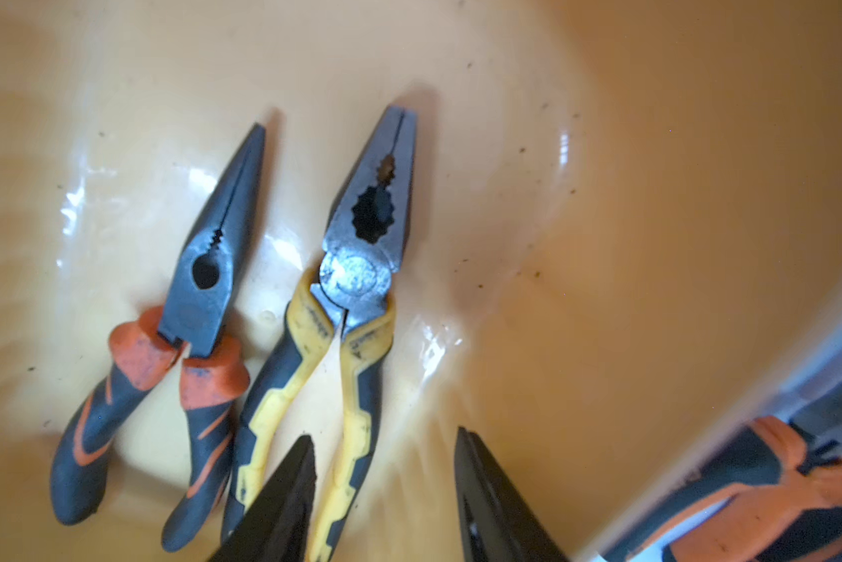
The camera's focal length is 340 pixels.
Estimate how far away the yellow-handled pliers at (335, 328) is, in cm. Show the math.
Physical size ~ 3.3 cm
Edges: (285, 315), (391, 344)
Size in pixels = sqrt((391 - 285)**2 + (344 - 315)**2) = 110 px
Depth = focal length * physical size / size in pixels = 340 * 3.3 / 110 = 10.2 cm
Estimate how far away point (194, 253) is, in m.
0.097
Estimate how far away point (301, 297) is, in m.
0.097
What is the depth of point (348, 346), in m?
0.102
